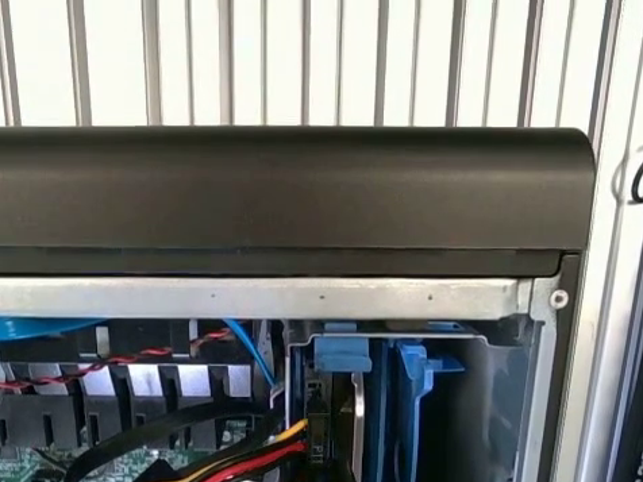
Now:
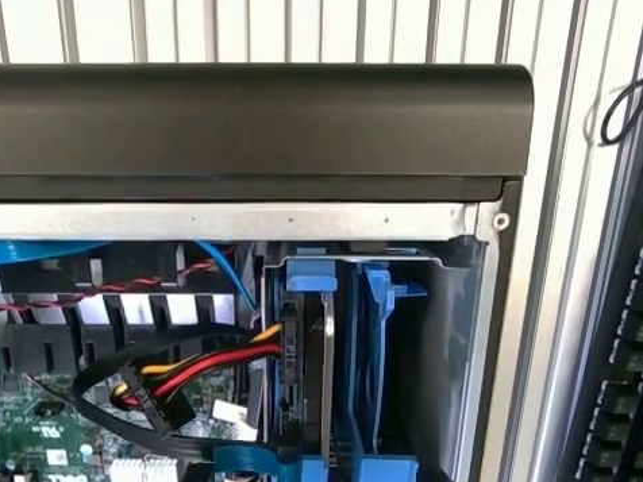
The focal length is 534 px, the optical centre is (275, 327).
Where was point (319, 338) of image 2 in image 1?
[349, 421]
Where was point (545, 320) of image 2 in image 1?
[576, 384]
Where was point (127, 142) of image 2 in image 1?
[140, 212]
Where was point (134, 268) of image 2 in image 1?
[143, 336]
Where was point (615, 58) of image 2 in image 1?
[642, 115]
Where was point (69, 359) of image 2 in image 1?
[70, 431]
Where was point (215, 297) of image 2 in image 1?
[230, 368]
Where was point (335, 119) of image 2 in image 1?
[373, 188]
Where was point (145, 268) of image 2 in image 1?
[155, 336]
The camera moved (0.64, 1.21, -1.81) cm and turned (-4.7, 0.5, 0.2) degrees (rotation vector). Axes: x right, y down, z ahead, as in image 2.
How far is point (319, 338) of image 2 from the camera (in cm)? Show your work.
Same point in image 1: (349, 421)
Lens distortion: small
Corrected for the turn = (349, 421) rotated by (4.7, -0.5, -0.2) degrees = (344, 376)
Shift in y = 376 − 338 = 38 px
Pixels from centre = 376 − 327 = 49 px
Depth = (focal length × move down − pixels from centre × move ahead) / shift = (534 × 1.21 − 49 × (-1.81)) / 38 = (646.14 − (-88.69)) / 38 = 734.83 / 38 = 19.3 cm
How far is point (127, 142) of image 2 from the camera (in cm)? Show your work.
Same point in image 1: (140, 212)
Lens distortion: small
Corrected for the turn = (140, 212) rotated by (4.7, -0.5, -0.2) degrees = (132, 165)
Shift in y = 165 − 142 = 23 px
Pixels from centre = 165 − 327 = -162 px
Depth = (focal length × move down − pixels from centre × move ahead) / shift = (534 × 1.21 − (-162) × (-1.81)) / 23 = (646.14 − 293.22) / 23 = 352.92 / 23 = 15.3 cm
